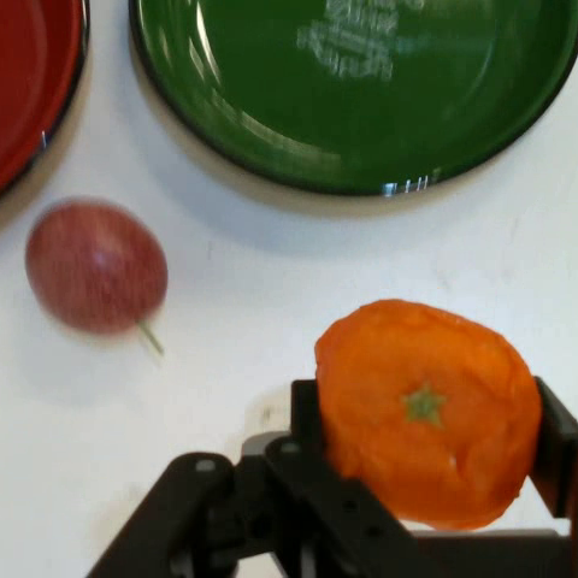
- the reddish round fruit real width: 65 millimeters
